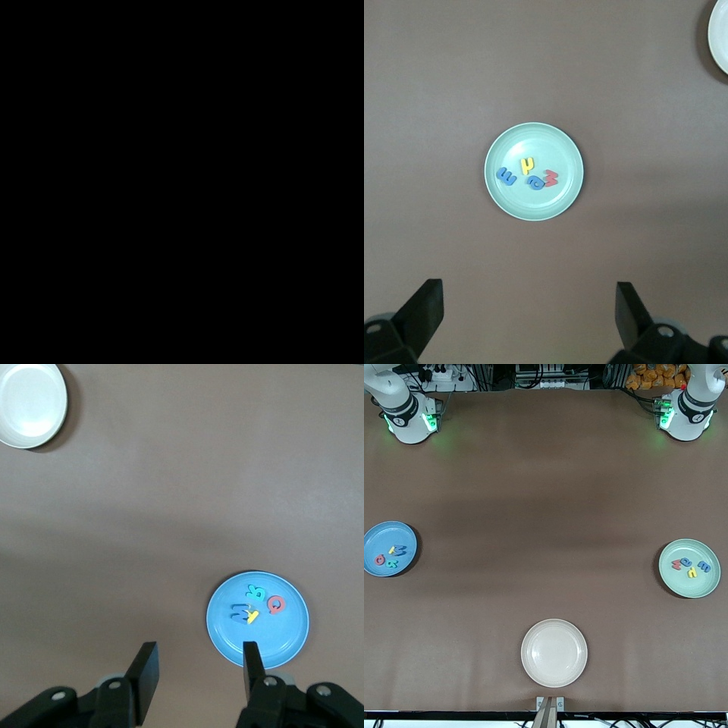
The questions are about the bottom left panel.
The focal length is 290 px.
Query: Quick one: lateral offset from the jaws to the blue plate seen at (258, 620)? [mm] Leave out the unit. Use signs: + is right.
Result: 92
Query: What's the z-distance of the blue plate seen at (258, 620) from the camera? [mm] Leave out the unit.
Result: 586
